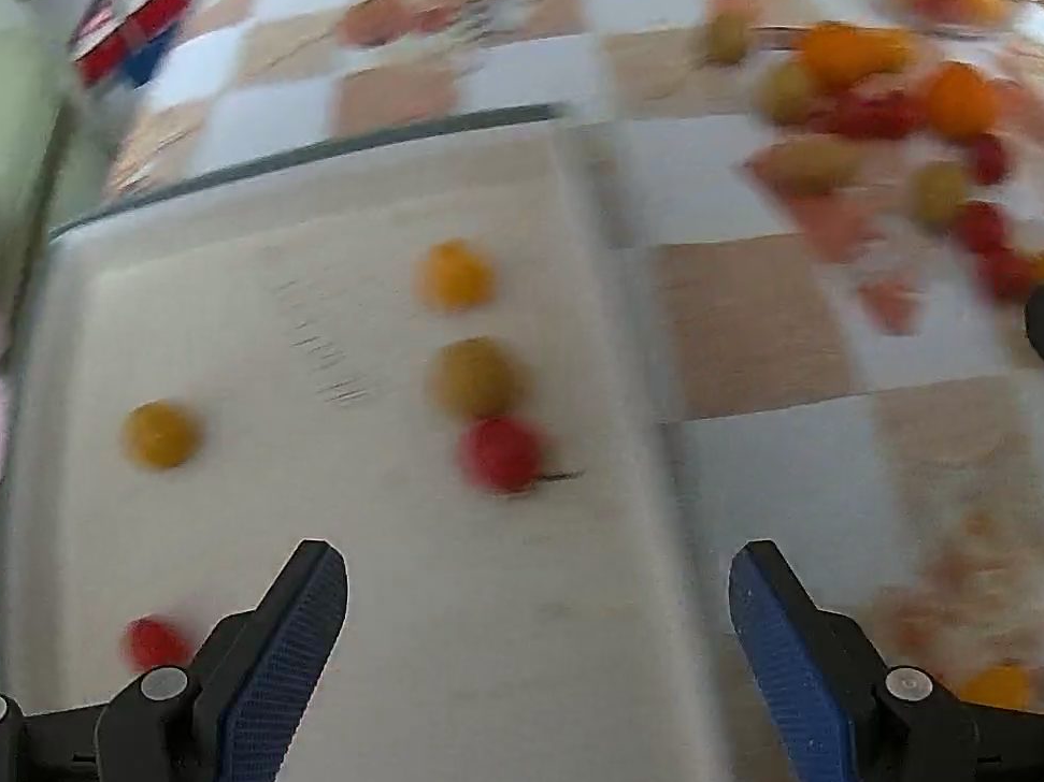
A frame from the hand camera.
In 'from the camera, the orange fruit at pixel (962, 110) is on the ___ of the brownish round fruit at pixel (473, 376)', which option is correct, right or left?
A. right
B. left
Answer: A
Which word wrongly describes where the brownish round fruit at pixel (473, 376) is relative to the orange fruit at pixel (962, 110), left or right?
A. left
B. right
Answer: B
